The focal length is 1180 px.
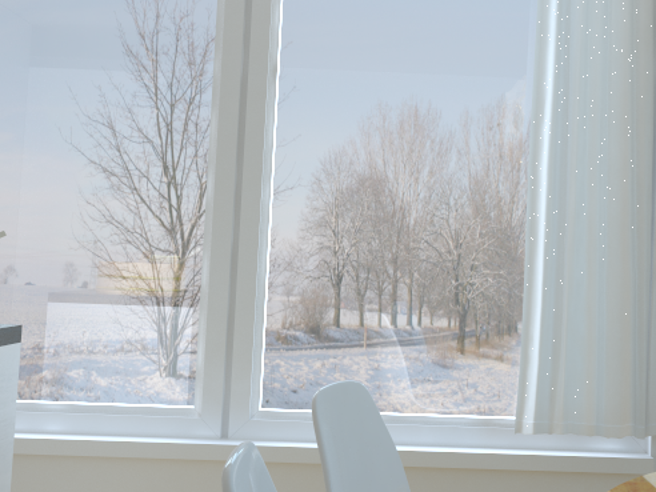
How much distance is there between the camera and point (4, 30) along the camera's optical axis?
3.99 meters

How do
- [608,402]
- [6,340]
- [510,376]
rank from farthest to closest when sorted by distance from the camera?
[510,376] → [608,402] → [6,340]

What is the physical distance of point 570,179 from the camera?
12.1ft

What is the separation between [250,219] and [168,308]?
392 mm

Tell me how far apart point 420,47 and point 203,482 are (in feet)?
5.12

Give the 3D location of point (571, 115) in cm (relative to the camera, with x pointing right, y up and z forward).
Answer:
(78, 42, 371)

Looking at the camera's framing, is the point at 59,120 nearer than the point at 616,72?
No

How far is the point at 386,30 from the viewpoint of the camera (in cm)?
391

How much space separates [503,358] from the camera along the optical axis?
3.87m

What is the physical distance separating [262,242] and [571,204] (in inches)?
39.9

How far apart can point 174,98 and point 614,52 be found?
1.45 meters

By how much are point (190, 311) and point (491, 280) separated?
99 centimetres

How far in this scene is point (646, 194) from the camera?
3.64m

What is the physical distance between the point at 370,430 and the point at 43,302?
76.5 inches

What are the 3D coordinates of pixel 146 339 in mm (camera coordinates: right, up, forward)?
(-583, -298, 3938)

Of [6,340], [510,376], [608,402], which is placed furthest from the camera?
[510,376]

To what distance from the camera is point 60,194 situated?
3.96m

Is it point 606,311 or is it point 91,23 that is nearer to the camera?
point 606,311

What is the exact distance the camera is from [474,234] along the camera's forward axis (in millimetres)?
3878

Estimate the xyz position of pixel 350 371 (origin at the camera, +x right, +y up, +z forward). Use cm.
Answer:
(7, -41, 390)

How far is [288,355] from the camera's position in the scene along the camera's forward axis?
3910 mm

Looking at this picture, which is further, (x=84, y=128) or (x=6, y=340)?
(x=84, y=128)

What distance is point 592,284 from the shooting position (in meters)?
3.65
